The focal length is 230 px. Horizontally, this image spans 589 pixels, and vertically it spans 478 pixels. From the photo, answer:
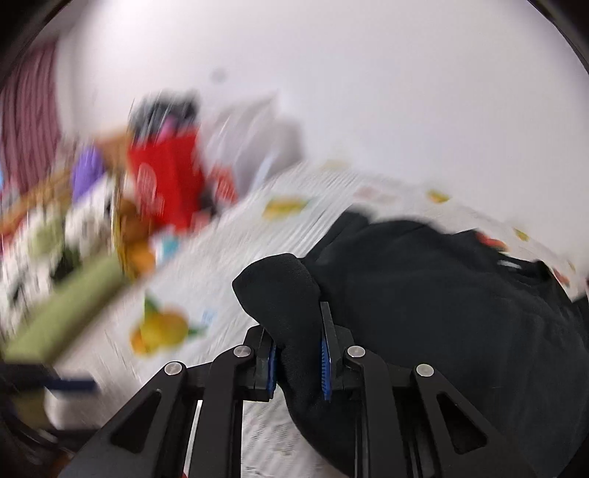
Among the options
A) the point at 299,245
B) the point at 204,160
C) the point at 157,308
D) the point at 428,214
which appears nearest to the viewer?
the point at 157,308

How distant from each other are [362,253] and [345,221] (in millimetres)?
67

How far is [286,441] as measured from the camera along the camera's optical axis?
0.393 feet

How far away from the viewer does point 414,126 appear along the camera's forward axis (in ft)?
1.30

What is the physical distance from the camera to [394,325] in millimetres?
181

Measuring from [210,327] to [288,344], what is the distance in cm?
13.0

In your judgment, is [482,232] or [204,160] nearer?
[482,232]

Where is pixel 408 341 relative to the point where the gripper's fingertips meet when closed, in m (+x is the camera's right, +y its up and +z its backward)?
(0.094, -0.045, -0.038)

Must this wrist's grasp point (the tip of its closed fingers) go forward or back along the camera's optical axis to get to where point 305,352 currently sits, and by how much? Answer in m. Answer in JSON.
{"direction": "back", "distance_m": 0.038}

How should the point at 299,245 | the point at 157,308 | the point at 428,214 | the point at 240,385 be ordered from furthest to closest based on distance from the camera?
the point at 428,214 > the point at 299,245 > the point at 157,308 > the point at 240,385

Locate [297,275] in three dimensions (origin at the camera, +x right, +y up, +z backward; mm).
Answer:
(-1, -15, -124)

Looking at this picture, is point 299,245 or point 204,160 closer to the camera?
point 299,245

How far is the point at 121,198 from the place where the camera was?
0.46 m

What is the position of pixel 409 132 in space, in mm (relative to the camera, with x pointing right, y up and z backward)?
(242, 252, -409)

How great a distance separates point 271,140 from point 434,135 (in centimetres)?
39.3

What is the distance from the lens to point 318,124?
0.50 meters

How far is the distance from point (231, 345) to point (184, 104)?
2.028ft

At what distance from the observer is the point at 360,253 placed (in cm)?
25.5

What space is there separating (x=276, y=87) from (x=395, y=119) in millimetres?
306

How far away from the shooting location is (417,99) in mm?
357

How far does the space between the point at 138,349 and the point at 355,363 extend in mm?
201

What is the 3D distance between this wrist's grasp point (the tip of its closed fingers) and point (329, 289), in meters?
0.08

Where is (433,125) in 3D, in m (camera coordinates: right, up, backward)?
(0.289, 0.261, -0.372)

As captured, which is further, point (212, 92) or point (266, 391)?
point (212, 92)

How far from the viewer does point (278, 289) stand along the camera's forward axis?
0.372ft

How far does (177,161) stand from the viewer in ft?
1.61

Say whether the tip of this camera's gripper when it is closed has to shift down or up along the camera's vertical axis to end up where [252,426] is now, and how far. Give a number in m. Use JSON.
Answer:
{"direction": "down", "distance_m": 0.098}
